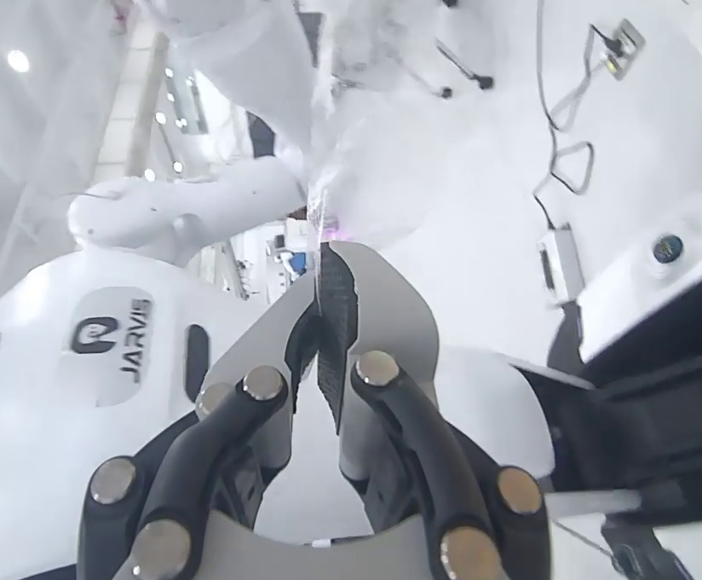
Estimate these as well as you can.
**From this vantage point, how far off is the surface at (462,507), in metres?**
0.065 m

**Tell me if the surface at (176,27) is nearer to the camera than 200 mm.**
no

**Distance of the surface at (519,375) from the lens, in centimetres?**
55.2 cm

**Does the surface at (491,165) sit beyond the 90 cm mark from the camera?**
yes

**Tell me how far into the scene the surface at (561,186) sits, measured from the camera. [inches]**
54.9 in

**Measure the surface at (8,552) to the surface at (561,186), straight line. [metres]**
1.570 m

